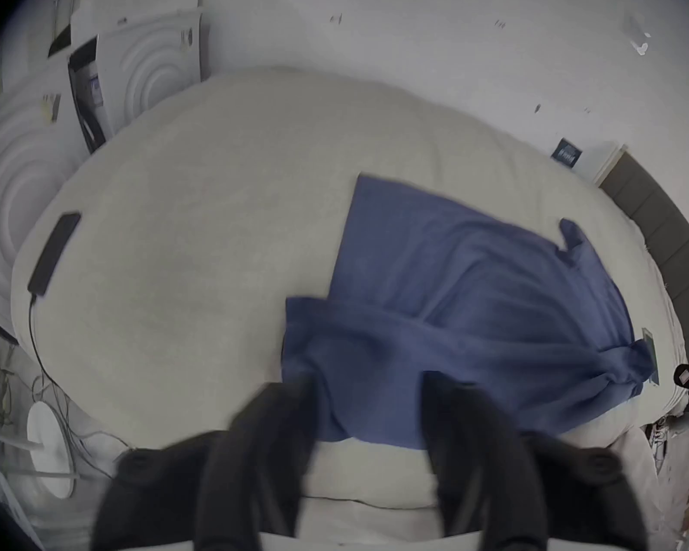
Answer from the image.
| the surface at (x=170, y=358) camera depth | 0.200 metres. |
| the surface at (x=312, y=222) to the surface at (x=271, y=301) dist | 0.117 metres. |
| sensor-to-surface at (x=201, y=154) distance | 0.362 metres. |
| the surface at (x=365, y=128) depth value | 0.476 metres. |
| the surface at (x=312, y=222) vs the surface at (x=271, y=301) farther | The surface at (x=312, y=222). |
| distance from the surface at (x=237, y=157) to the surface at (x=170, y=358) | 0.323 metres. |
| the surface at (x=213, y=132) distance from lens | 0.404 metres. |
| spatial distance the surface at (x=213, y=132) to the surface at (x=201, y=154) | 0.086 metres. |
